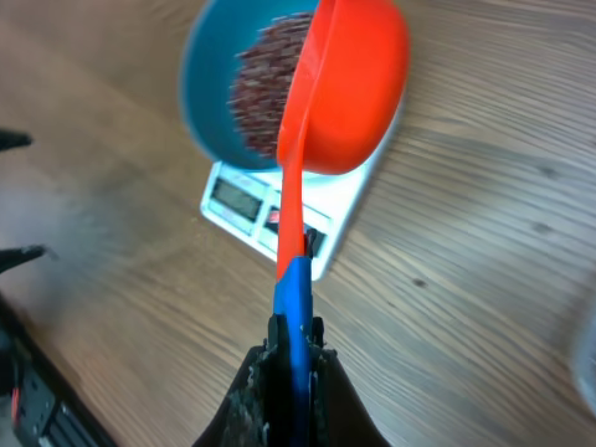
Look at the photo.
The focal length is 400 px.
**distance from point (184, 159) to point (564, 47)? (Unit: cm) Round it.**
about 38 cm

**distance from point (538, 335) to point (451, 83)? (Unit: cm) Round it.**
about 21 cm

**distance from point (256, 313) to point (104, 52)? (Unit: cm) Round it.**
about 42 cm

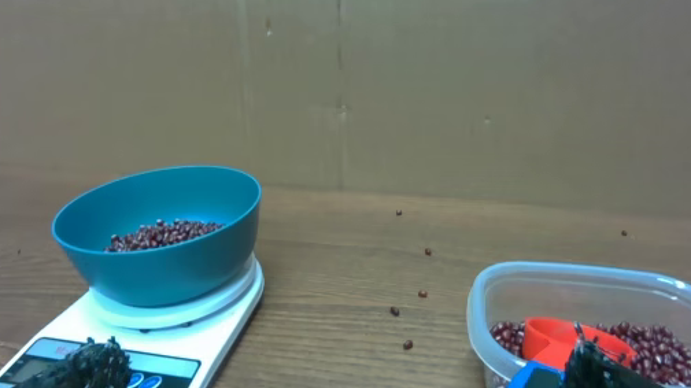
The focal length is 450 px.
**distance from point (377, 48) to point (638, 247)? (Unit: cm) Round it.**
about 38 cm

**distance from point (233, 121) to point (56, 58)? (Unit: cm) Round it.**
about 30 cm

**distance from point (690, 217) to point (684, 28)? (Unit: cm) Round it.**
about 23 cm

